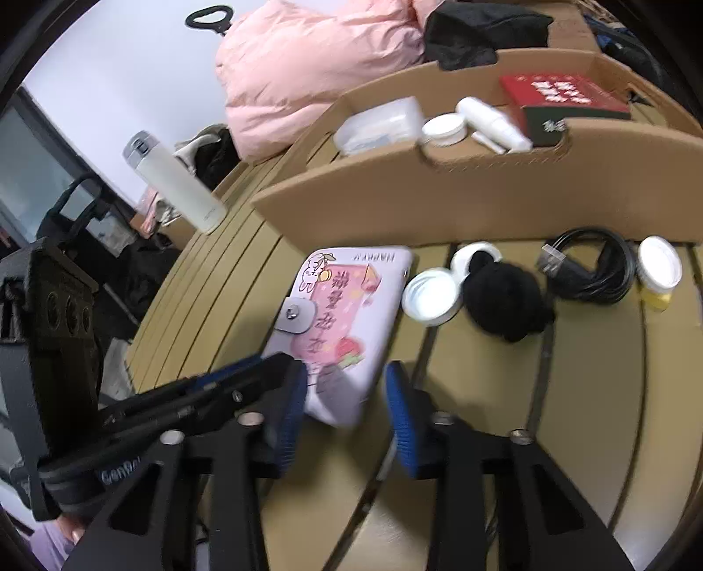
Query: Estimate depth: the white lid at [431, 296]. Answer in a sentence. If it isn't there, say 'skip'.
Result: The distance between the lens and the white lid at [431, 296] is 5.1 in.
Query: Find a white jar and give the pixel. If it isn't there, say 'skip'.
Result: [443, 129]
Query: From this vantage point, how far off is the white bottle at [175, 182]? Answer in a sentence. If it isn't there, say 'skip'.
Result: From the viewpoint of this photo, the white bottle at [175, 182] is 13.2 in away.
Query: Between the black pouch at [505, 303] and the surface at [471, 122], which is nearer the lens? Answer in a sentence. If it isn't there, say 'skip'.
Result: Measured from the camera, the closer of the surface at [471, 122] and the black pouch at [505, 303] is the black pouch at [505, 303].
Query: What's the distance from my viewpoint to the surface at [285, 173]? Answer in a sentence.
Result: In this image, the depth of the surface at [285, 173] is roughly 7.7 in.
Query: the depth at the surface at [246, 165]? Answer in a sentence.
Result: Along the camera's viewing axis, the surface at [246, 165] is 23.7 in out.
